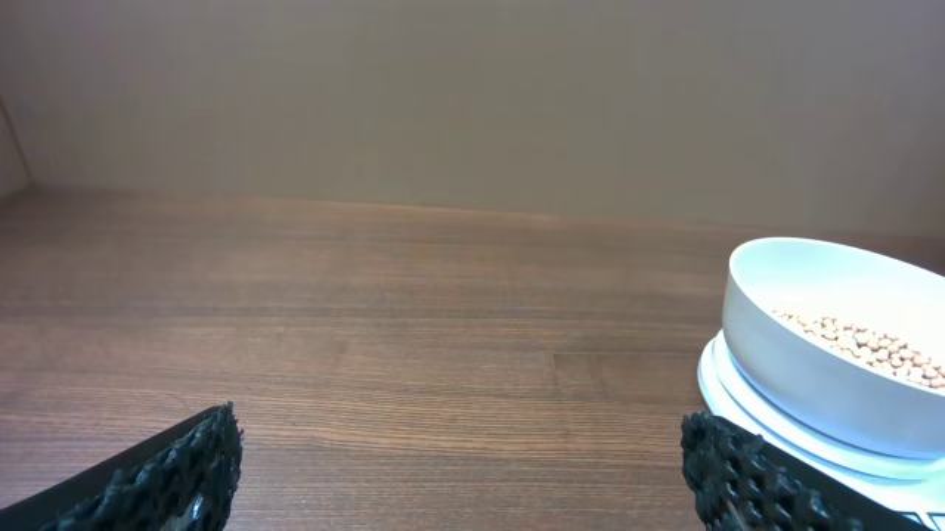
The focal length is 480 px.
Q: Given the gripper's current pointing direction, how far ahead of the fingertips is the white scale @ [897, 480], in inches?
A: The white scale @ [897, 480] is 4.5 in ahead.
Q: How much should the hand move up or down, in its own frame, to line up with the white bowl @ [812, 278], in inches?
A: It's 3.7 in down.
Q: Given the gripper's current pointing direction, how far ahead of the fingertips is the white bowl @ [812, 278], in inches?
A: The white bowl @ [812, 278] is 9.8 in ahead.
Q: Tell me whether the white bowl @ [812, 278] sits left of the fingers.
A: Nope.
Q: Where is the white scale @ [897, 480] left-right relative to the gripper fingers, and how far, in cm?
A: It's 23.4 cm to the right.
